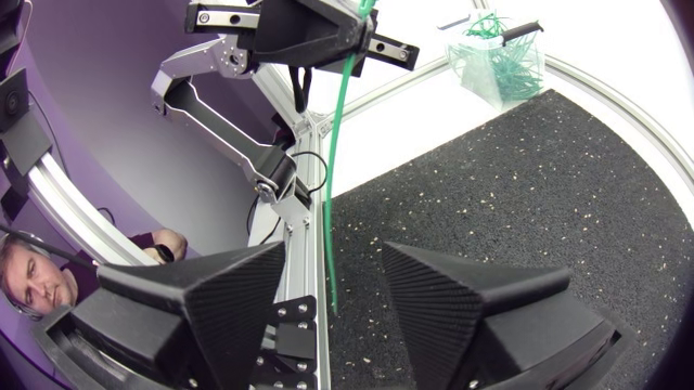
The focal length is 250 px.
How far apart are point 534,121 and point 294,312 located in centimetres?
53.1

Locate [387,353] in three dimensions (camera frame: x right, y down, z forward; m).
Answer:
(0.062, 0.209, 0.245)

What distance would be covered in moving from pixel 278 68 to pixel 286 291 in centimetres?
61.4

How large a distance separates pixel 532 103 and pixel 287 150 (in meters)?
0.708

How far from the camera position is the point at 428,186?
39.7 centimetres

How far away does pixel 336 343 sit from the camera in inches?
11.31

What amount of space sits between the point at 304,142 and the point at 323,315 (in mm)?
529

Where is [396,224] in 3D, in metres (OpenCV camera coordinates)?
(0.095, 0.067, 0.382)

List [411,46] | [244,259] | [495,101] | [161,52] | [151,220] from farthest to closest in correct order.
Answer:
[161,52] > [151,220] > [495,101] > [411,46] > [244,259]

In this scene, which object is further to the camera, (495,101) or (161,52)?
(161,52)

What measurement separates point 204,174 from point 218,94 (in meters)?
1.257

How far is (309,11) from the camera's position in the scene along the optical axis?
93 mm

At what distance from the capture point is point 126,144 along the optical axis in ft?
3.488

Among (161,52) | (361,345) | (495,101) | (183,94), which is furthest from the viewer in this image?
(161,52)

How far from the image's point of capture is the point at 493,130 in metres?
0.393

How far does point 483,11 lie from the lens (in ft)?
1.453

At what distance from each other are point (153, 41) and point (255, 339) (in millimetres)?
2545

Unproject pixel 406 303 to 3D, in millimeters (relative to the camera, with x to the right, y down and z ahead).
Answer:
(28, 49, 89)

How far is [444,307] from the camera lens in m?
0.060

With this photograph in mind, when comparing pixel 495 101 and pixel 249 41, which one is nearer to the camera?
pixel 249 41

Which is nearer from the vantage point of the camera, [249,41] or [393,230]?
[249,41]

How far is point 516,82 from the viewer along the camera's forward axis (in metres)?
0.371

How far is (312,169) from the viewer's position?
0.595 m
